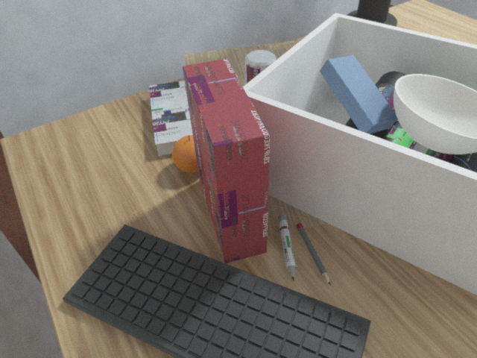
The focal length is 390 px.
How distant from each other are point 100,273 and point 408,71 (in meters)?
0.58

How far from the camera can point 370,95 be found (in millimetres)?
557

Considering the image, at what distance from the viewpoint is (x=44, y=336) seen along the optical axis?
0.84 metres

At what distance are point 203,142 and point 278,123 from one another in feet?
0.36

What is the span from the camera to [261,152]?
412 mm

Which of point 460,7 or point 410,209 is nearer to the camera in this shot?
point 410,209

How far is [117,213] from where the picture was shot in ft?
2.00

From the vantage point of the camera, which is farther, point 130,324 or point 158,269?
point 158,269

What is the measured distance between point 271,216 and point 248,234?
0.10m

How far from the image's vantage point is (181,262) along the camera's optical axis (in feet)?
1.71

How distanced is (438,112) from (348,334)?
0.35 meters

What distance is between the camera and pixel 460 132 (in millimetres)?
559

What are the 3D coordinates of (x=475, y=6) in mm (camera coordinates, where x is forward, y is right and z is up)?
(2619, 1583, 1151)

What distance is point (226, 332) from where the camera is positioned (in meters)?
0.46

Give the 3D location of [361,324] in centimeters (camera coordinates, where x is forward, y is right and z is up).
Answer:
(45.3, 14.2, -16.8)

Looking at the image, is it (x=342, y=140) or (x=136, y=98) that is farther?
(x=136, y=98)

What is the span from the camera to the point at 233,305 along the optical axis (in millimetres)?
476

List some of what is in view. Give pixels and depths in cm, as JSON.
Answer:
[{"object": "box", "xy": [229, 157], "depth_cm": 40.5}, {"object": "pencil", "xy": [313, 252], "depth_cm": 53.5}]
